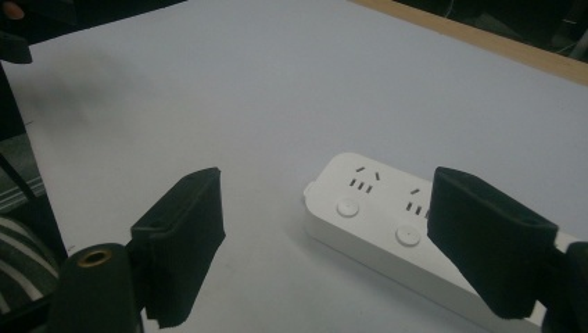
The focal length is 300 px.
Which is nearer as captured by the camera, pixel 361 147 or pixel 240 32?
pixel 361 147

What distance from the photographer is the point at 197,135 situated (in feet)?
1.00

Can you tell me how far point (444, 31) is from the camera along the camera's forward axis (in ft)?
1.44

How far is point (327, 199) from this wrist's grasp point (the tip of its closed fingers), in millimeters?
98

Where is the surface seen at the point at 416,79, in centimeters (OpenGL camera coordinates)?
(14.5, 10.3, -35.2)

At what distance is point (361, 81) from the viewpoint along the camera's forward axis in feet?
1.16

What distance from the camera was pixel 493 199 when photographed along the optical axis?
7.6 centimetres

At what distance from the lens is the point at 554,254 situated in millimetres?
65

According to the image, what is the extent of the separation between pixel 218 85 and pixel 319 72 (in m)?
0.12

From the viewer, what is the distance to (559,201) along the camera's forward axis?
0.24 meters

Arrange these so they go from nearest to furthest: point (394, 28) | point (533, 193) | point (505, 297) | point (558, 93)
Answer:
point (505, 297), point (533, 193), point (558, 93), point (394, 28)

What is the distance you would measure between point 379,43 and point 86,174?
0.38 m

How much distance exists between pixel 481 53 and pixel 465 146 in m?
0.18

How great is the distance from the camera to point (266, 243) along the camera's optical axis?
223 mm

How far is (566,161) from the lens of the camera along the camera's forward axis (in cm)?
26.5

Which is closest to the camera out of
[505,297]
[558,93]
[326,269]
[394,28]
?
[505,297]

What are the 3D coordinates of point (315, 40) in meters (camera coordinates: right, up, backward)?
(0.032, 0.179, -0.425)

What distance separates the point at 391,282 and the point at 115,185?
0.24 meters

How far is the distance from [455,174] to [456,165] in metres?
0.20

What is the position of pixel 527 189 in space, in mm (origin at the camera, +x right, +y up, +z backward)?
(194, -18, -247)

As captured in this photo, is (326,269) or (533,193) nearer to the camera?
(326,269)

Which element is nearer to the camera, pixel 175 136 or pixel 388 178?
pixel 388 178

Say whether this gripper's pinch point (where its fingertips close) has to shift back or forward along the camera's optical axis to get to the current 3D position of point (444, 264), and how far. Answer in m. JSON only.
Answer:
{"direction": "forward", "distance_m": 0.062}

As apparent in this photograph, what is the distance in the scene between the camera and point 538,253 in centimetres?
6.5

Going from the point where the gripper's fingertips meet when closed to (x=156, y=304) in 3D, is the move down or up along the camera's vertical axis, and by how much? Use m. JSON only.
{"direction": "down", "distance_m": 0.022}

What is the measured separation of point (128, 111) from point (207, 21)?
0.772 ft

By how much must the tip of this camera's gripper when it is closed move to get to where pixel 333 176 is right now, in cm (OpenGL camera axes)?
(2.1, 0.1, -10.9)
